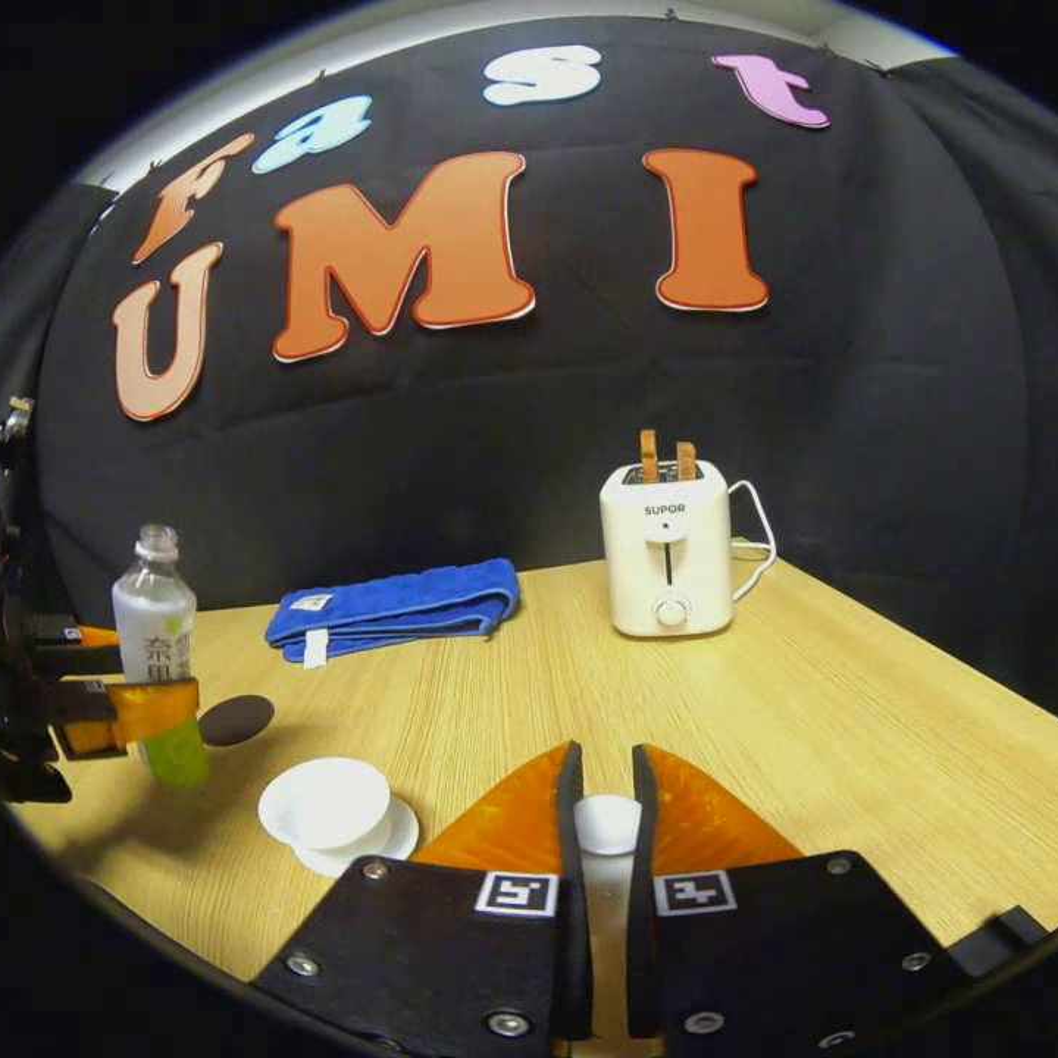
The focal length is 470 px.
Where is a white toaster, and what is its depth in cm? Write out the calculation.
Pixel: (664, 516)
Endpoints: (604, 552), (730, 546)
Span in the image = sqrt((730 - 604)^2 + (552 - 546)^2) = 126 px
Physical span: about 12.5 cm
Depth = focal length * physical span / span in the image = 470 * 12.5 / 126 = 46.6 cm
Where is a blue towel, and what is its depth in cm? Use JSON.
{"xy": [450, 600], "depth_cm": 57.0}
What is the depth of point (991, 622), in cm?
58.5
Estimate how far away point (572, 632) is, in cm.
52.0
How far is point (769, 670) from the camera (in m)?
0.383
